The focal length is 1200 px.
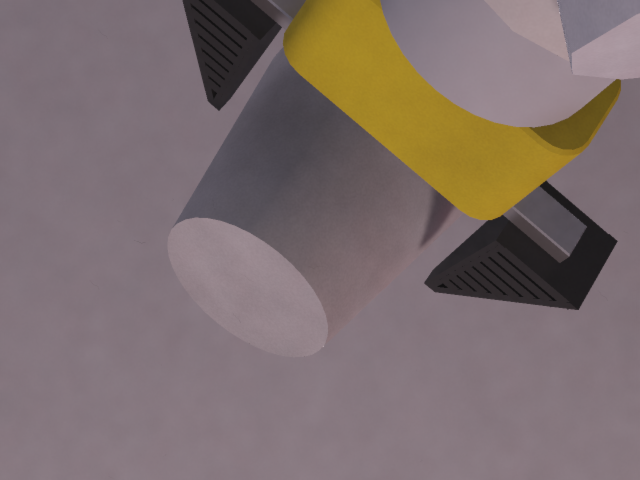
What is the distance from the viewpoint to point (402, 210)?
39.4 centimetres

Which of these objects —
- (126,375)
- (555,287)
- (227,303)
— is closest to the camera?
(555,287)

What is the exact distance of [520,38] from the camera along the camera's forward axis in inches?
10.62

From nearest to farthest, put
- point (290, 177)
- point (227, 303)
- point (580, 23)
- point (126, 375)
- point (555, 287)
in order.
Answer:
point (580, 23) → point (555, 287) → point (290, 177) → point (227, 303) → point (126, 375)

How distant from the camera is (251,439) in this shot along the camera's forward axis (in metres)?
1.207

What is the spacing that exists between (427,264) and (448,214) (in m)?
0.804

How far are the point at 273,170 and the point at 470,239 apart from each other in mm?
68

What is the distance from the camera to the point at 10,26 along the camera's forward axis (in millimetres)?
1235

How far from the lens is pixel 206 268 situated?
39.9cm

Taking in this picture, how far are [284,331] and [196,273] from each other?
0.117ft

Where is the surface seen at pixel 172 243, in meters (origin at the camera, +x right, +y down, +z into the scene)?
(-0.049, 0.001, 0.400)

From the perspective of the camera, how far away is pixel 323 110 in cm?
39.2

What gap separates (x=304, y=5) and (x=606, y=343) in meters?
0.947

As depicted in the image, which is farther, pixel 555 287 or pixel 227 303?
pixel 227 303

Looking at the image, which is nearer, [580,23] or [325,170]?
[580,23]

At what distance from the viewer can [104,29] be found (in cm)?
123.4

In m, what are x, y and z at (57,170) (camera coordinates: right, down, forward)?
(-0.267, -0.071, 1.225)

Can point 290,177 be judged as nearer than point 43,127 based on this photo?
Yes

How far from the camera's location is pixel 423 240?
1.350 feet

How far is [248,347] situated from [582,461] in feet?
1.162

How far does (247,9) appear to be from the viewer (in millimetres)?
348

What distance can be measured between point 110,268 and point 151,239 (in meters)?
0.051

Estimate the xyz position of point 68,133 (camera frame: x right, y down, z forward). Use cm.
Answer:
(-25.7, -10.9, 122.7)
